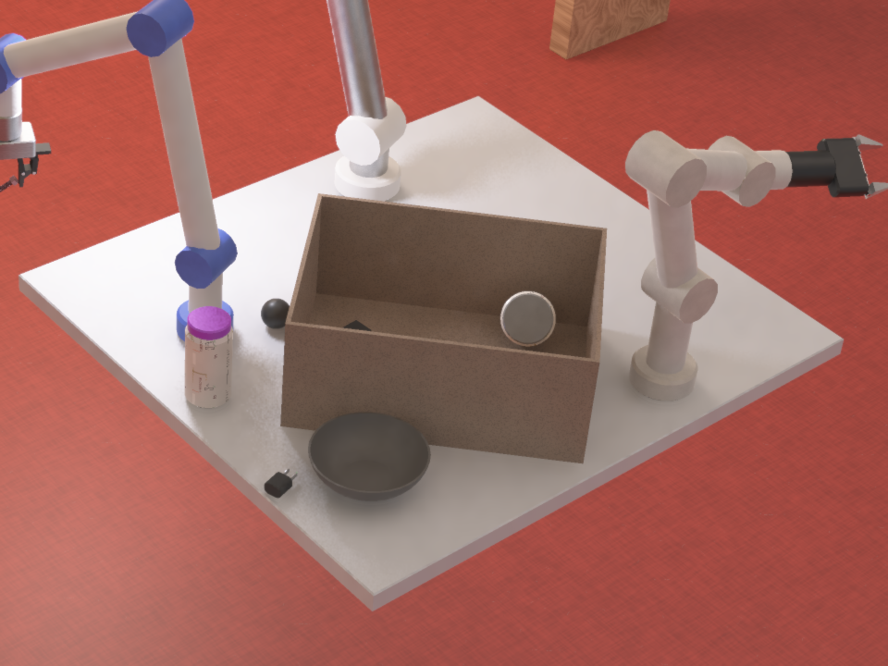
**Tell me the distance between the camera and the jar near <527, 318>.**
approximately 9.3 feet

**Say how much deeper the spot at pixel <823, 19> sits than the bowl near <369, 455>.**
approximately 8.6 feet

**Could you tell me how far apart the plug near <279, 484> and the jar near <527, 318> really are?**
approximately 1.3 feet

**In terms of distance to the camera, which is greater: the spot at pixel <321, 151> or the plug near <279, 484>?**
the spot at pixel <321, 151>

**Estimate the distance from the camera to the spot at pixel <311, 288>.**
approximately 9.6 feet

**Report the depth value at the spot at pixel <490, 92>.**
approximately 16.2 feet

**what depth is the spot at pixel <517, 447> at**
approximately 9.1 feet

